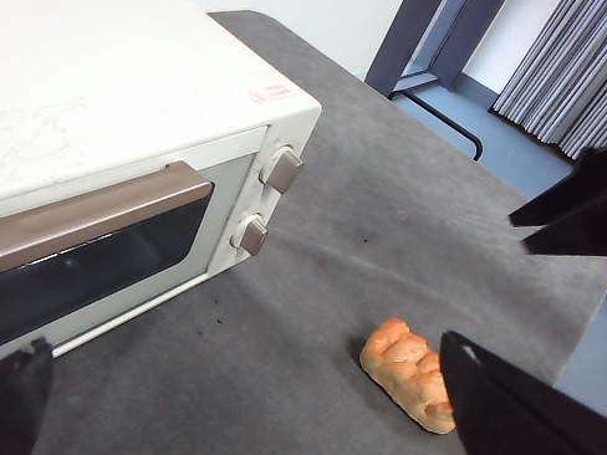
If the frame were rotated by one half-turn, where would the bread at column 397, row 358 sit relative to the handle at column 13, row 240, left or right?
left
If the bread at column 397, row 358 should be pushed away from the handle at column 13, row 240, do the fingers go on its left or right side in the camera image?
left
